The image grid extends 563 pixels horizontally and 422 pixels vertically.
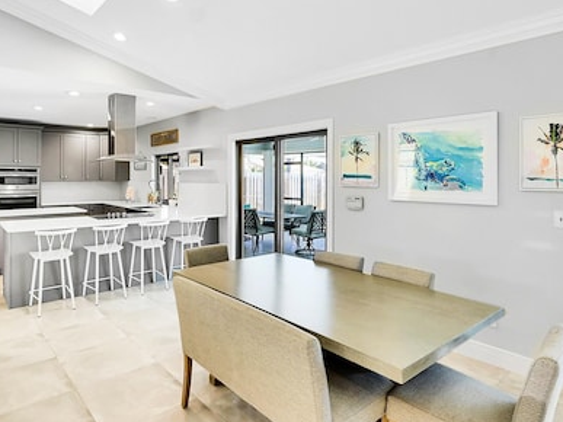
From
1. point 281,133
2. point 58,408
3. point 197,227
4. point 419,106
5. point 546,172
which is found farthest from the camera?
point 197,227

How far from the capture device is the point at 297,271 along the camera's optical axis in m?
2.74

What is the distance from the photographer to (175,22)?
3.29m

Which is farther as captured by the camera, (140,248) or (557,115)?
(140,248)

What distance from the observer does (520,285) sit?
2.96m

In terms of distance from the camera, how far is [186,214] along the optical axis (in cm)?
525

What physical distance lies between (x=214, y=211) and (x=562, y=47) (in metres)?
4.16

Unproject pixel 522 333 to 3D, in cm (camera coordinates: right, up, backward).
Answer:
(169, -85, -299)

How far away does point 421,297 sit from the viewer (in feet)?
7.29

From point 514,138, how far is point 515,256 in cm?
85

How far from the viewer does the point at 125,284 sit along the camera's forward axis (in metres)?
4.85

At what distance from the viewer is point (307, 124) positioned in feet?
13.8

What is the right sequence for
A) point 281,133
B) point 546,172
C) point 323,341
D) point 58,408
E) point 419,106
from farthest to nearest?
point 281,133 > point 419,106 > point 546,172 > point 58,408 > point 323,341

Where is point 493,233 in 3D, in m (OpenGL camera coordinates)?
(1.56, -0.15, -3.04)

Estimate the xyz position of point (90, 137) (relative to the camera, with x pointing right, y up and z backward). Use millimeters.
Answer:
(-4062, 1574, -7555)

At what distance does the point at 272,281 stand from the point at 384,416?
0.95 meters

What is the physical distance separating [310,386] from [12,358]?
263 centimetres

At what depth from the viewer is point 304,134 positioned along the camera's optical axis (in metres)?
4.44

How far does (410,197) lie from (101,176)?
264 inches

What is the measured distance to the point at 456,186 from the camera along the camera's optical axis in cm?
317

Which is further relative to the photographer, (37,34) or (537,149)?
(37,34)

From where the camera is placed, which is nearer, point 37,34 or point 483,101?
point 483,101

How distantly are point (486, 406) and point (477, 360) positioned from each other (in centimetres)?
170
